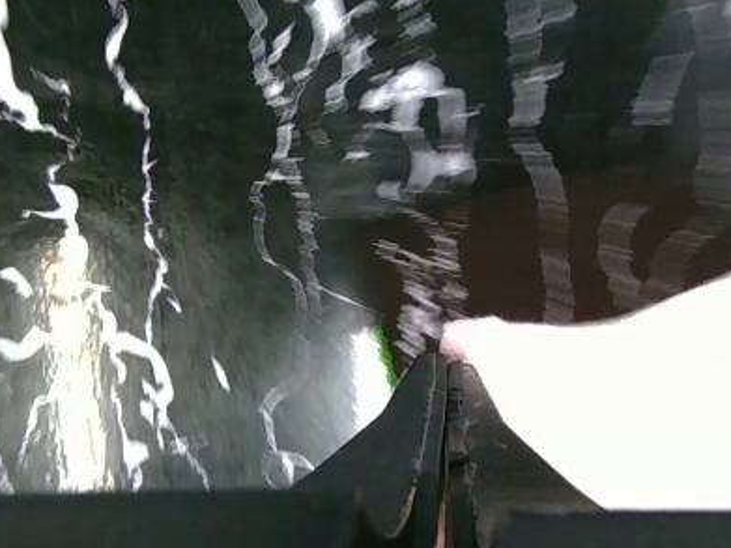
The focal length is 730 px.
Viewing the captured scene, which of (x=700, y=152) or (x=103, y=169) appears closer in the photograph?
(x=103, y=169)

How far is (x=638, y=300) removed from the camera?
271mm

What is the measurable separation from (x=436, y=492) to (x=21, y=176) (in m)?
0.203

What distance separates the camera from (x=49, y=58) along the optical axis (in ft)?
0.776

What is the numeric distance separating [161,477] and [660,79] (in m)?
0.229

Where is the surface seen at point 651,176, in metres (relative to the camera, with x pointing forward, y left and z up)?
(0.265, -0.108, 0.037)

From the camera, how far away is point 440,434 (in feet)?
0.334

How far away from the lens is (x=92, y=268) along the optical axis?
0.247 m

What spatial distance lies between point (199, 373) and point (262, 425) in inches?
1.13

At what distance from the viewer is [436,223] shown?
0.258 meters

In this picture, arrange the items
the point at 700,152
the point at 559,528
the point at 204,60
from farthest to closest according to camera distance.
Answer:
1. the point at 700,152
2. the point at 204,60
3. the point at 559,528

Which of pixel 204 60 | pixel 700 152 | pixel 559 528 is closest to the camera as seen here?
pixel 559 528

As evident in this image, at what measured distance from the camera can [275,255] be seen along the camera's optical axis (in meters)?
0.253

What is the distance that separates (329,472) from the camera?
8.8 centimetres

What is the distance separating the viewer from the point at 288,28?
0.798ft

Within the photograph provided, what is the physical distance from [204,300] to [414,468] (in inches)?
6.90

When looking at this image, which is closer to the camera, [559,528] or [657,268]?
[559,528]

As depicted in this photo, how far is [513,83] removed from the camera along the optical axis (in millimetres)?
254

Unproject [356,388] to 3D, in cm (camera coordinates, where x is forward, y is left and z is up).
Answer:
(26.3, 0.3, -4.1)

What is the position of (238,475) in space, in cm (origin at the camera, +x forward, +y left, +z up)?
(26.3, 4.4, -7.1)

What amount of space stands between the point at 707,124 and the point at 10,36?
23.9 centimetres

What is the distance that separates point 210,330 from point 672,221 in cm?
17.5

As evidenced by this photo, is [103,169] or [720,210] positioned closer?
[103,169]
